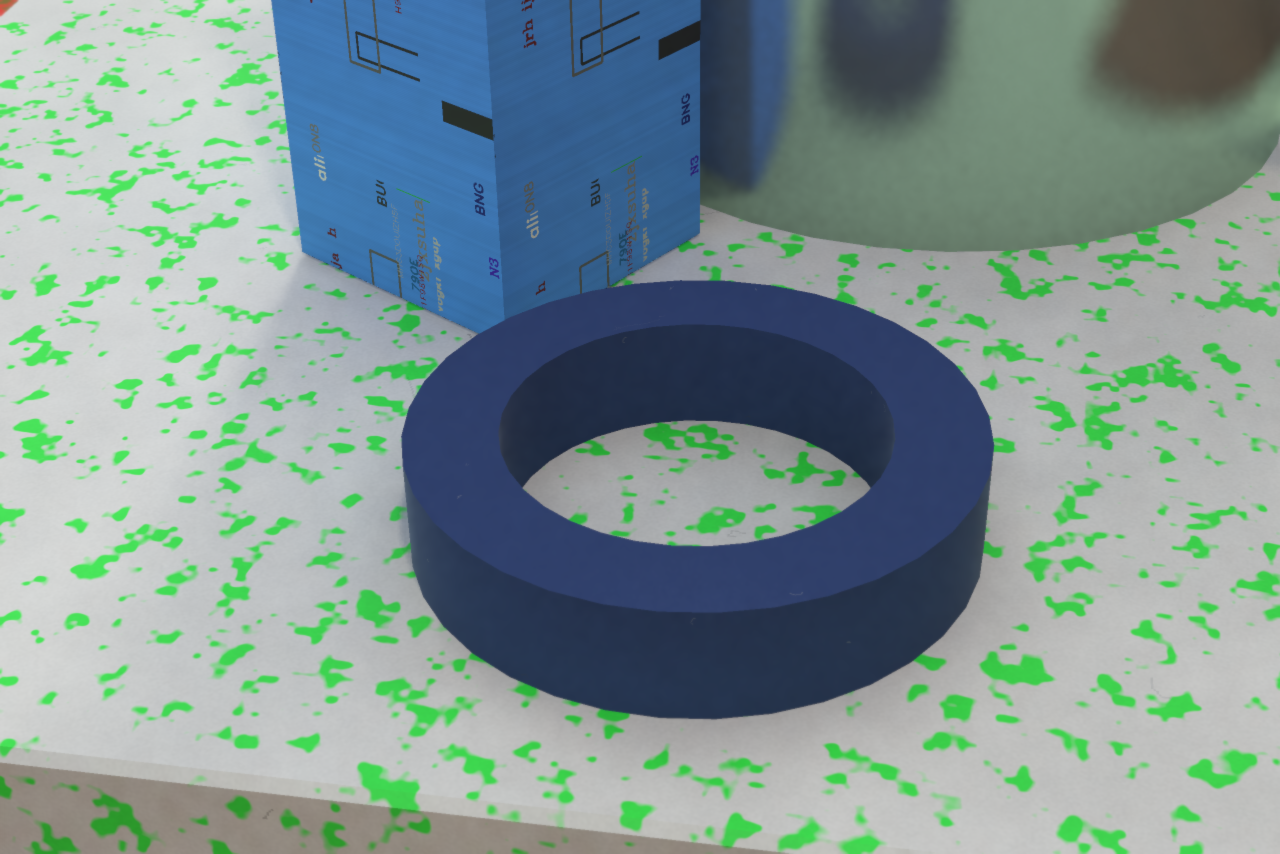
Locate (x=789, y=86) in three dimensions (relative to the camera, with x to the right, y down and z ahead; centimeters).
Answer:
(3.6, -8.1, 47.6)

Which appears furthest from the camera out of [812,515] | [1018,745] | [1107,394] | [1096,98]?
[1096,98]

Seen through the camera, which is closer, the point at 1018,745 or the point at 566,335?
the point at 1018,745

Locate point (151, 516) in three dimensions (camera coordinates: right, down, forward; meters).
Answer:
(-0.098, 0.018, 0.403)

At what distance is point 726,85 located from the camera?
48.7 centimetres

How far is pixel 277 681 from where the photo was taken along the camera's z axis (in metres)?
0.361

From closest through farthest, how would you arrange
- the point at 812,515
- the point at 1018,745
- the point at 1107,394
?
the point at 1018,745 < the point at 812,515 < the point at 1107,394

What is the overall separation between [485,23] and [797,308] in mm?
87

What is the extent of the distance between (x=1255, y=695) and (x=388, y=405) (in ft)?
0.624

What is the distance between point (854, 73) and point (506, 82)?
0.299ft

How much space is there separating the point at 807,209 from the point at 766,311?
0.262 ft

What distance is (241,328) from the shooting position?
0.464 metres

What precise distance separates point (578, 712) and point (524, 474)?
71 millimetres

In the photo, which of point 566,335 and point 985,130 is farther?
point 985,130

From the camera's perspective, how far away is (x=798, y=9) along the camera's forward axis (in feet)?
1.523

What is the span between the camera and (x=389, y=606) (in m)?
0.378

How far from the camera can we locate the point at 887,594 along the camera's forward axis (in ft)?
1.143

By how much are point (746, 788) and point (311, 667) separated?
8.4 centimetres

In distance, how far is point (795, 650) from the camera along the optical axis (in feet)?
1.133

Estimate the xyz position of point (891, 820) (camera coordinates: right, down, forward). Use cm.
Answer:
(4.1, 6.5, 33.0)

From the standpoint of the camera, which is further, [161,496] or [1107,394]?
[1107,394]

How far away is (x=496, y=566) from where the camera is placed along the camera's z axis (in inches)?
13.74

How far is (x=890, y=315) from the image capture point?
465 mm
